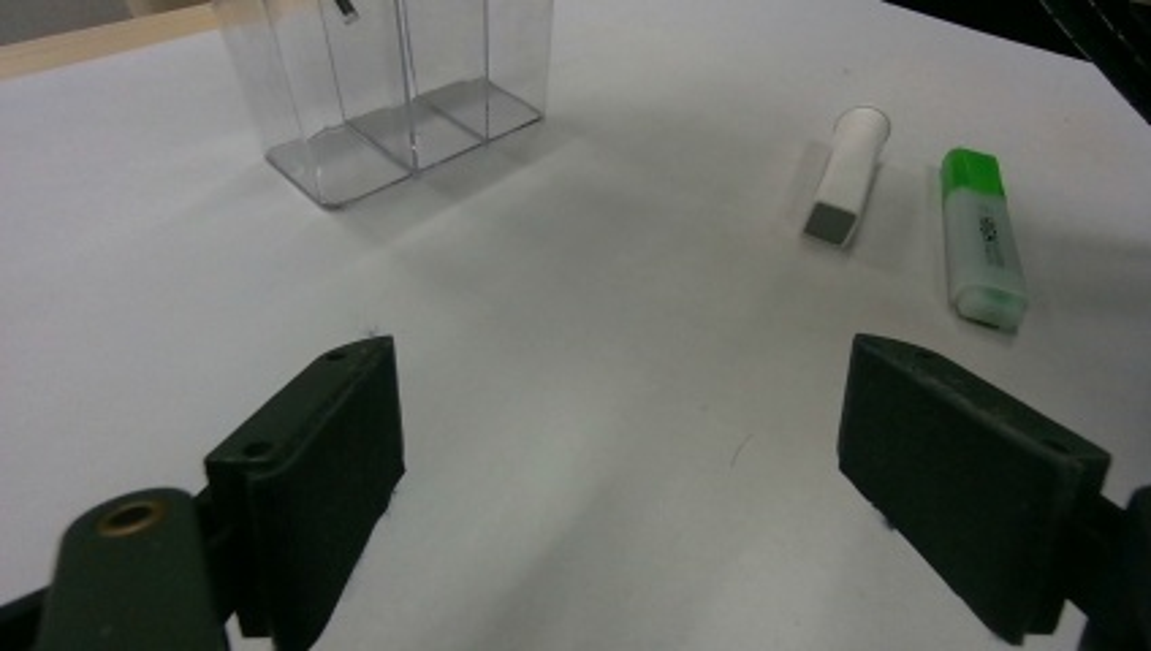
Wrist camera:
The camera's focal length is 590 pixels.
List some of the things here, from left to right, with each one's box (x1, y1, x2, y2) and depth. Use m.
1. clear plastic organizer: [214, 0, 554, 206]; 0.215 m
2. white eraser: [804, 106, 890, 247]; 0.280 m
3. green highlighter: [942, 149, 1029, 331]; 0.234 m

